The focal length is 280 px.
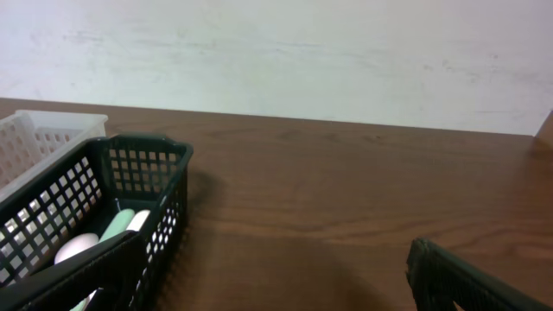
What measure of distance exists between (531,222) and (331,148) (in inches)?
11.76

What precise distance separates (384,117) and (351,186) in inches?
10.40

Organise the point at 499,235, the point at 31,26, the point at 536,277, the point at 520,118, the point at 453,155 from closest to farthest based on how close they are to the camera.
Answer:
the point at 536,277 → the point at 499,235 → the point at 453,155 → the point at 31,26 → the point at 520,118

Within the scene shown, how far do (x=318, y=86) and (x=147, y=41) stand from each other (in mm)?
353

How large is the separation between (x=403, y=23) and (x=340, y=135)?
23.3 centimetres

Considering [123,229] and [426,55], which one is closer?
[123,229]

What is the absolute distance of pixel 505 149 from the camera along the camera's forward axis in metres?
0.55

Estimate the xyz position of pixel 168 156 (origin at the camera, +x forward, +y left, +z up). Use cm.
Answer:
(33.3, 12.5, -0.3)

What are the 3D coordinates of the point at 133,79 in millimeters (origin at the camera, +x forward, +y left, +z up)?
(593, 299, 158)

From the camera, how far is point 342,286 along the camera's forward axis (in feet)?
0.90

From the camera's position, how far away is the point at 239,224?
13.45 inches

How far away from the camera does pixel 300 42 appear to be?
1.758 feet

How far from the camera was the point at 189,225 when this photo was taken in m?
0.34

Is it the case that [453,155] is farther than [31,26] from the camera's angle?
No

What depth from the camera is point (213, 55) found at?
1.817 ft

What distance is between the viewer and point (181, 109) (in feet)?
2.04

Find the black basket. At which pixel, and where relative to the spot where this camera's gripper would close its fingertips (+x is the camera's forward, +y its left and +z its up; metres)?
(112, 207), offset (0.254, 0.201, -0.032)

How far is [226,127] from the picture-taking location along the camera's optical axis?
1.868 ft
